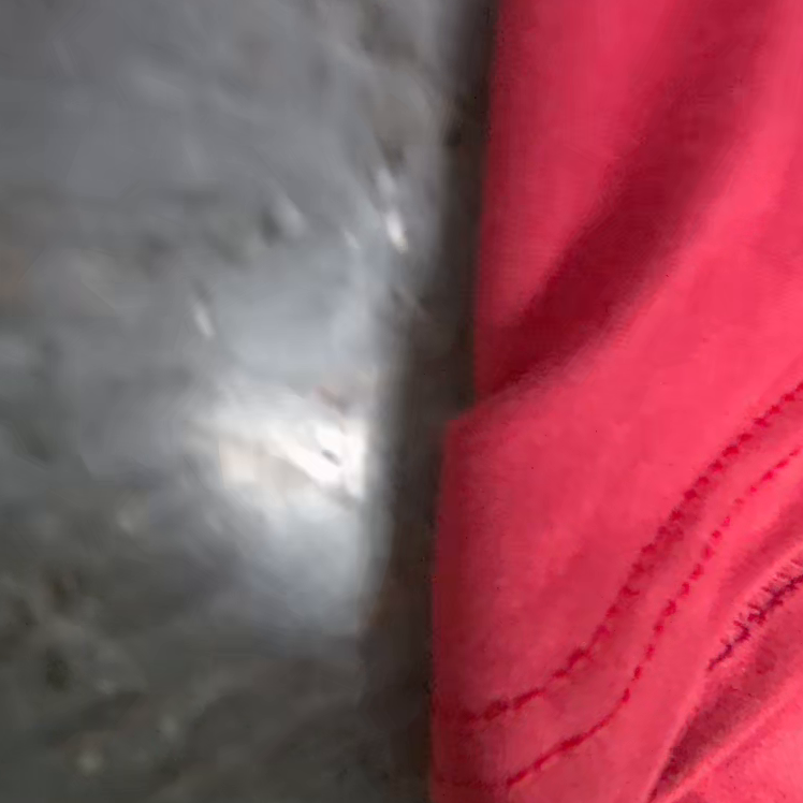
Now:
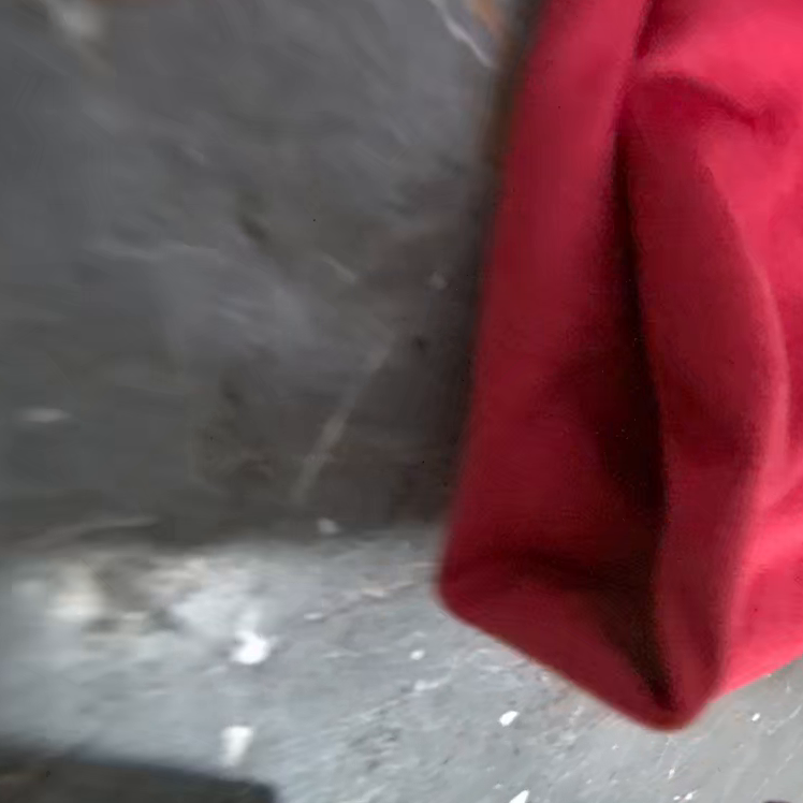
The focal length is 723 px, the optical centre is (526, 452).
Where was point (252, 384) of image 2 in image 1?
moved
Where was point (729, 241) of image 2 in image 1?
moved
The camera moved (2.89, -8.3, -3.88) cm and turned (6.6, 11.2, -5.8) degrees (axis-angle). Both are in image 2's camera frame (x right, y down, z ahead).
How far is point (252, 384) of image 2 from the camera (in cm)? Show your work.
Same point in image 1: it moved, so can't triangulate
Depth by eye ≈ 6.8 cm
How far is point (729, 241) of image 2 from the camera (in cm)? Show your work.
Same point in image 1: it moved, so can't triangulate
Depth by eye ≈ 7.8 cm
